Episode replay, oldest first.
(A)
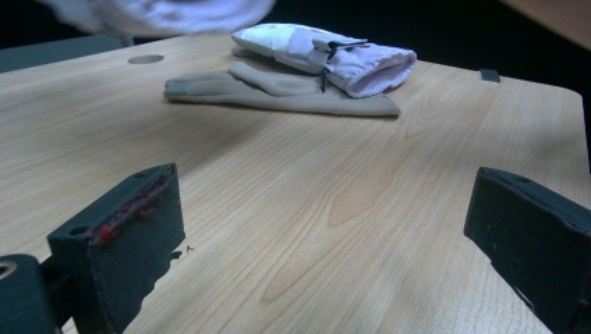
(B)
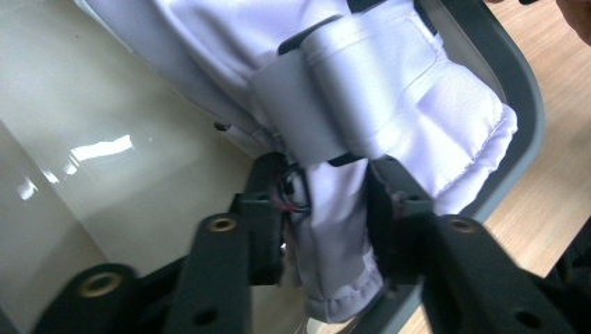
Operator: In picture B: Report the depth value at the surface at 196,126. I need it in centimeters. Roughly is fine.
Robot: About 16 cm.
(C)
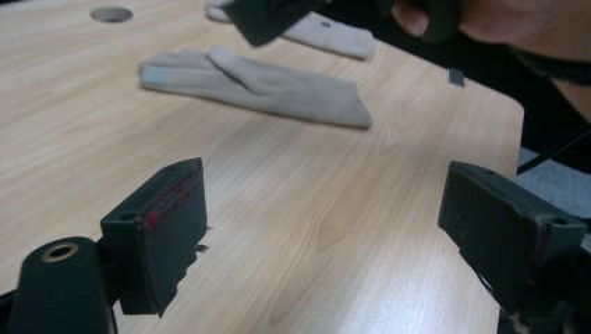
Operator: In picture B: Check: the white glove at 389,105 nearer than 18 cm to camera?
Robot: Yes.
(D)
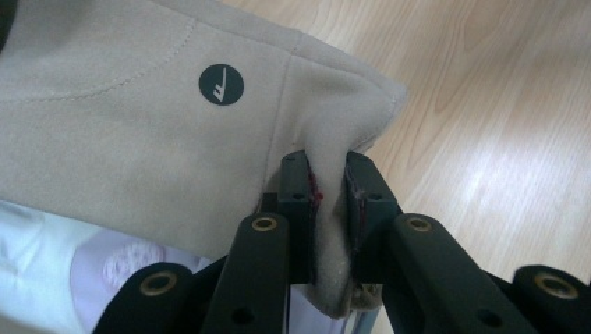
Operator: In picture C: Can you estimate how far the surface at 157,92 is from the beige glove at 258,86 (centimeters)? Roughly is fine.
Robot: About 10 cm.
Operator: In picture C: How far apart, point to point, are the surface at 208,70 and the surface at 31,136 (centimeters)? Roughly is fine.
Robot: About 16 cm.
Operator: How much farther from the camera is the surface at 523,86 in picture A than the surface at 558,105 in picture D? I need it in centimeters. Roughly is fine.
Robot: 15 cm.
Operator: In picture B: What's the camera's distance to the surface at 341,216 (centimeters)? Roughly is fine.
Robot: About 10 cm.
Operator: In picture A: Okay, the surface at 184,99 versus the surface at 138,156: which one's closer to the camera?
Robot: The surface at 138,156.
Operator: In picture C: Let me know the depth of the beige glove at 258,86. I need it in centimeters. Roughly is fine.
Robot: About 32 cm.
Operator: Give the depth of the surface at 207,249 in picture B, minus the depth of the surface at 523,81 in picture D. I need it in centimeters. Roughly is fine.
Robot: -16 cm.
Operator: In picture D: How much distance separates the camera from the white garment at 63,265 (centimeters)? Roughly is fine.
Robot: About 16 cm.
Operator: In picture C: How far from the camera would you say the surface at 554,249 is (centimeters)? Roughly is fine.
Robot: About 6 cm.
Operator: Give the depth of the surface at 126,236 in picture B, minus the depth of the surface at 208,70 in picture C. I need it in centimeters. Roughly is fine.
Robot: -17 cm.
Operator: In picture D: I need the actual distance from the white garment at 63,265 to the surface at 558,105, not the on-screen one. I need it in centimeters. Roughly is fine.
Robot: About 33 cm.
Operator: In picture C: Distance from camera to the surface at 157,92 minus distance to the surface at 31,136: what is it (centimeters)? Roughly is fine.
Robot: About 6 cm.
